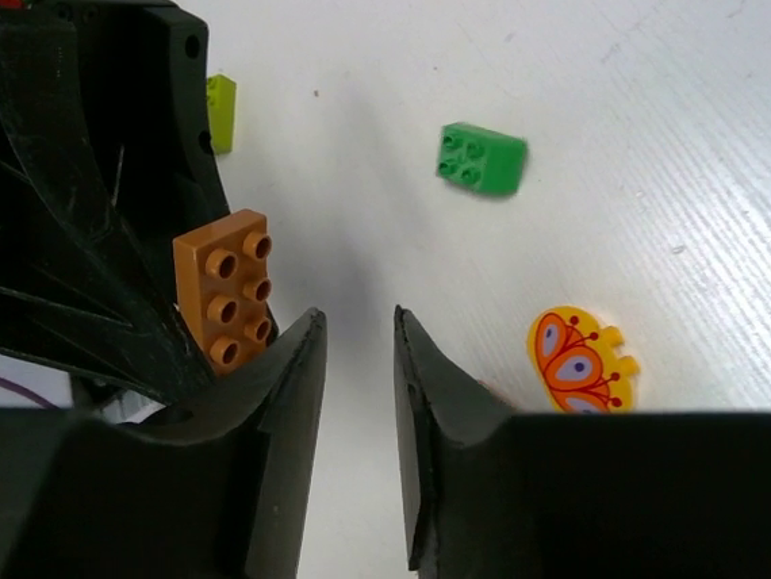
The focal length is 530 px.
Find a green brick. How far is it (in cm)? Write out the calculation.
Position in the image: (482, 160)
Edge pixels: (440, 149), (520, 171)
Span in pixels = sqrt((520 - 440)**2 + (171 - 149)**2) = 83 px
Real span ~ 5.2 cm
Depth = focal length * real span / span in pixels = 530 * 5.2 / 83 = 33.2 cm
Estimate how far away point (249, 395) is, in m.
0.09
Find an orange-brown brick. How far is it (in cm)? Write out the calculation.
Position in the image: (221, 260)
Edge pixels: (177, 296), (270, 289)
Span in pixels = sqrt((270 - 177)**2 + (296 - 289)**2) = 93 px
Real span ~ 3.0 cm
Depth = focal length * real span / span in pixels = 530 * 3.0 / 93 = 17.1 cm
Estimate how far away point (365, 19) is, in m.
0.40
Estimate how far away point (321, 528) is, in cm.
35.4
